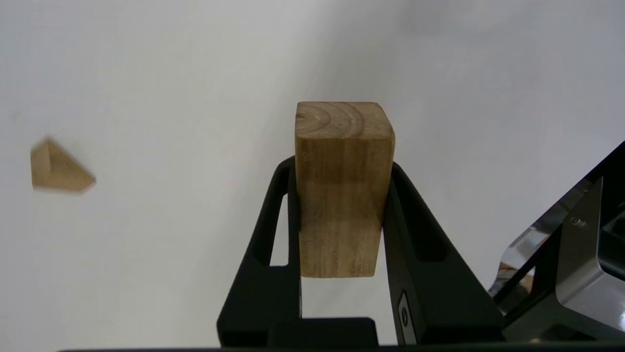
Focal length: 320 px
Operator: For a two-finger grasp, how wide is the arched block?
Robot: around 3.0 centimetres
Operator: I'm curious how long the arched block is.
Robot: around 6.9 centimetres
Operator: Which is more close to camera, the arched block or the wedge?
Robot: the arched block
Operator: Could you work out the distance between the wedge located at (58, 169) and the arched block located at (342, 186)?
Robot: around 25.5 centimetres
